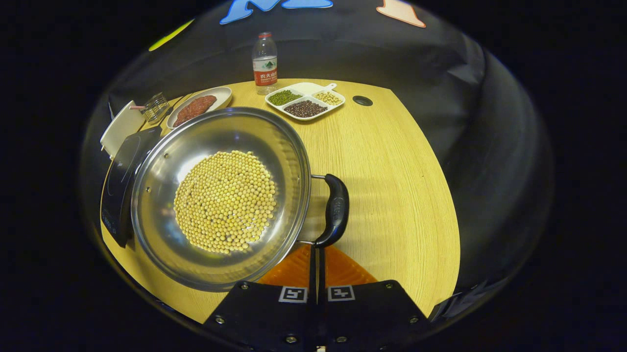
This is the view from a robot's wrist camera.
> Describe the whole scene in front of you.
A shiny pan with a black handle, holding many small, round, pale yellow beans, is in front of my gripper. Behind it on a light wood-look table are a clear bottle with a red label, a white divided dish with different beans or grains, and a plate of something reddish. The surroundings are dark, with parts of colorful letters at the top.
> How far off is the wooden table at pixel (392, 186) from whoever took this picture? I need it in centimeters.
22.0cm
> Give me the range from the camera to the spot at (441, 139). I need it in centimeters.
45.5cm
> Give me the depth of the spot at (321, 223). I need it in centimeters.
18.7cm
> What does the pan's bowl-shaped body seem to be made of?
It seems to be made of shiny, silvery metal.
> The spot at (316, 121) is how far from the wooden table at pixel (392, 186)? I need it in centimeters.
19.4cm
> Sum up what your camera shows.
My camera shows a wide-angle view of a light wood-look table with a metal pan of yellow beans near my gripper, and a bottle and dishes of food behind it.
